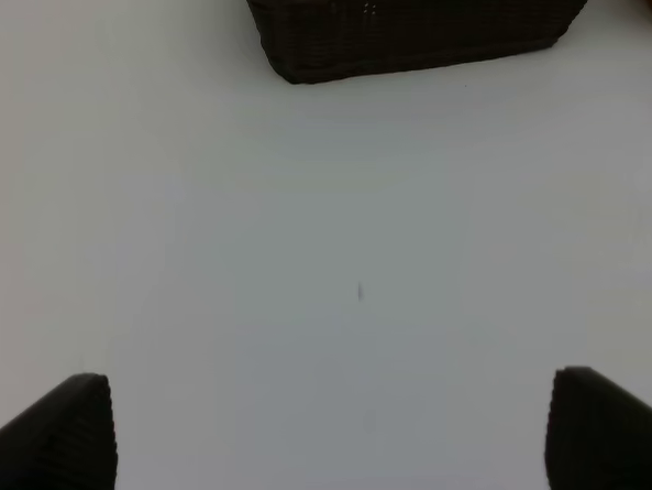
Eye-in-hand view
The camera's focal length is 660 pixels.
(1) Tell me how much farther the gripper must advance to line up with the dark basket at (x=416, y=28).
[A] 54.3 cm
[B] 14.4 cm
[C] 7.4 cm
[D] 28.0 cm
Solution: [D] 28.0 cm
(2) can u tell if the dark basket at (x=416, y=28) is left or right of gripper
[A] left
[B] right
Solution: [B] right
